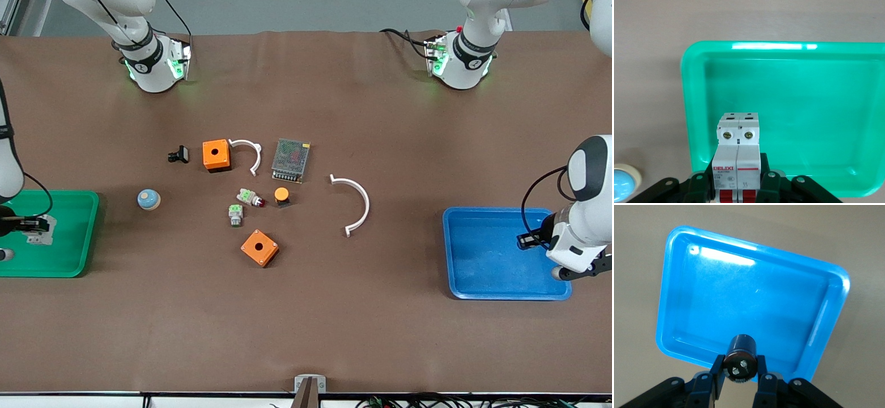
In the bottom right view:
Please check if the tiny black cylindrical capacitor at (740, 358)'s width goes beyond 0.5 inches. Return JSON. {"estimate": true}
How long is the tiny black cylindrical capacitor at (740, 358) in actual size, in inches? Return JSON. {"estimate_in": 2.0}
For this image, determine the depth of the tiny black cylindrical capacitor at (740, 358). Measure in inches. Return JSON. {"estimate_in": 5.7}
